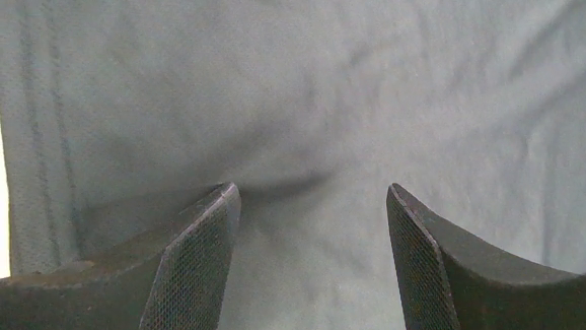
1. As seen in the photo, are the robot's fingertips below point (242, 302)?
no
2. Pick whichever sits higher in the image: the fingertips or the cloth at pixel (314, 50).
the cloth at pixel (314, 50)
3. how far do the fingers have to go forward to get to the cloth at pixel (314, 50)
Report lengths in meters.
0.046 metres
